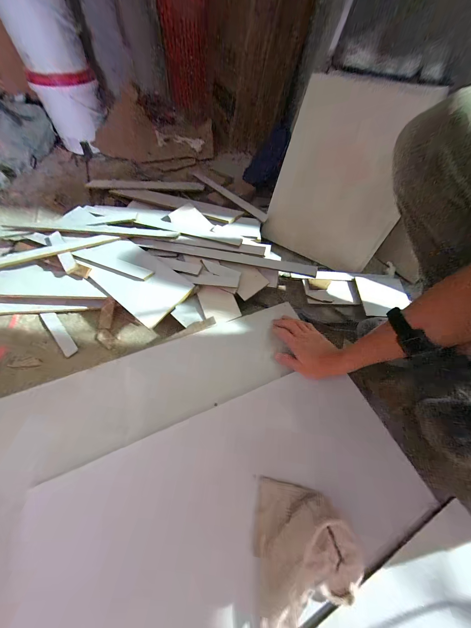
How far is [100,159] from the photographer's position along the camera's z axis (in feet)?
3.793

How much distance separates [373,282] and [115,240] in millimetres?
768

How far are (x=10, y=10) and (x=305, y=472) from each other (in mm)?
1834

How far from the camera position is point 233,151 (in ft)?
3.068

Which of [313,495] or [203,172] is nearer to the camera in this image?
[313,495]

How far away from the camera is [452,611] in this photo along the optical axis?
0.279 meters

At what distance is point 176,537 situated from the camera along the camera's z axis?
1.732 ft

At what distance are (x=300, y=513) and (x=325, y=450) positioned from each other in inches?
4.76

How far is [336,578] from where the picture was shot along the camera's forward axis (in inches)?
11.03

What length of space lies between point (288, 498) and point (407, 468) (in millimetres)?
213

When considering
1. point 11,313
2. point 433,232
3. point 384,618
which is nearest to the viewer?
point 384,618

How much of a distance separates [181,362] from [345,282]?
51.5 centimetres

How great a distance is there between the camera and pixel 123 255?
0.614 metres

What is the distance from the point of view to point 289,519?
1.018ft

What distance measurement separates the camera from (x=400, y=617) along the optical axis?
0.275 metres

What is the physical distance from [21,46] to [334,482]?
188.8cm

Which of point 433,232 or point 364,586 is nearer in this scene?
point 364,586

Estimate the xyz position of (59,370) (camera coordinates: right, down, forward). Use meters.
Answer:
(-0.436, 0.140, 0.533)

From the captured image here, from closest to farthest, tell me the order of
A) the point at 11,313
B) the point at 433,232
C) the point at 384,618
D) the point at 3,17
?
the point at 384,618 < the point at 433,232 < the point at 11,313 < the point at 3,17

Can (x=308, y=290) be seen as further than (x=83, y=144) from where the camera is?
No

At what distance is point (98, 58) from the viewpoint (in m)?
1.093

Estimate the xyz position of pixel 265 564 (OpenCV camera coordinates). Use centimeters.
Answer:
(4.0, 33.1, 28.5)

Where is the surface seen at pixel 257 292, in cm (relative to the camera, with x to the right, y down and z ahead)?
(5.9, -5.9, 57.9)
